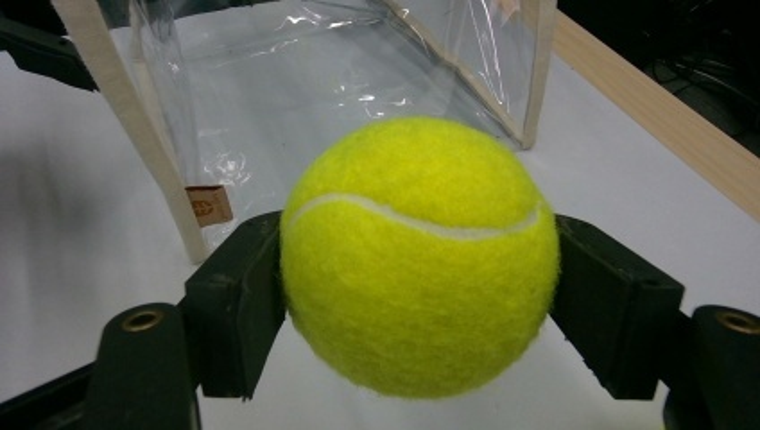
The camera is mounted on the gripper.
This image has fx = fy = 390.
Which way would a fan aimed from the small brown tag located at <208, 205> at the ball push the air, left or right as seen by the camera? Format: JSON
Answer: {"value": "right"}
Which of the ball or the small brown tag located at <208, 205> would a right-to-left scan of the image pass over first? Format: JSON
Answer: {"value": "the ball"}
